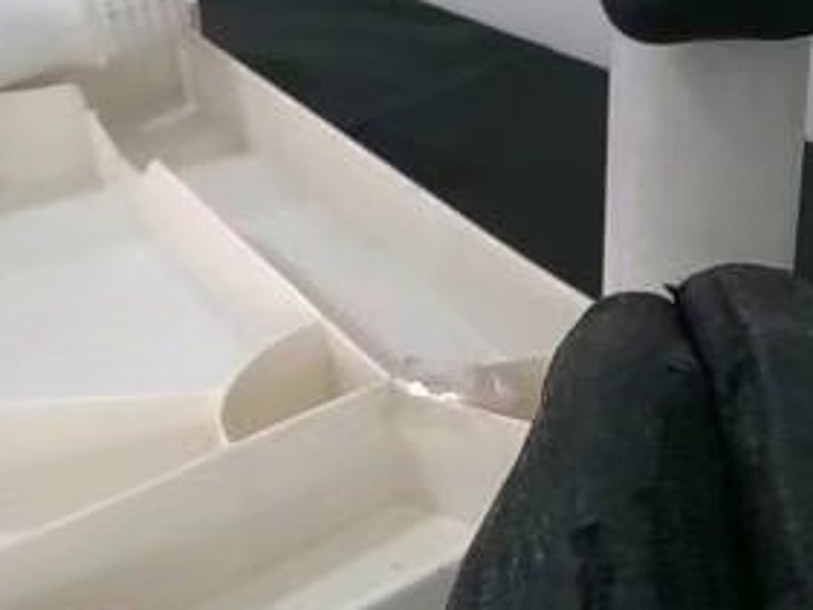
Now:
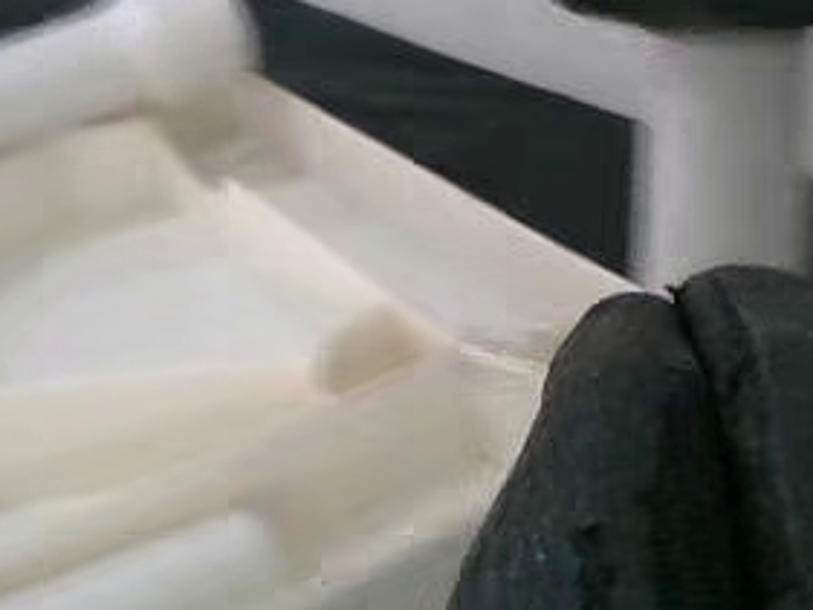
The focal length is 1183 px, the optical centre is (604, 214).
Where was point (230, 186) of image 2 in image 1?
[156, 170]
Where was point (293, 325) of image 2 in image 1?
[225, 312]
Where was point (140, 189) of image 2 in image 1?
[58, 168]
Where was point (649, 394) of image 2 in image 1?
on the gripper
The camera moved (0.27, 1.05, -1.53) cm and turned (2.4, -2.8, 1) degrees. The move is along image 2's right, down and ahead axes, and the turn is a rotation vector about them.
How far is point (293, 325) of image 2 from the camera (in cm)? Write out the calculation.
In image 1: (225, 312)
Lens distortion: small
With the camera's turn undone = (225, 312) rotated by (-2.4, 2.8, -1) degrees = (288, 366)
Disparity in y = 366 - 325 = 41 px
Pixels from centre = 366 - 214 = 152 px
Depth = (focal length * move down - pixels from centre * move ahead) / disparity = (1183 * 1.05 - 152 * (-1.53)) / 41 = (1242.15 - (-232.56)) / 41 = 1474.71 / 41 = 36.0 cm
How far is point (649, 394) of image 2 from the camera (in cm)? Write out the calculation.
In image 1: it moves with the camera, so can't triangulate
Depth by eye ~ 7.4 cm
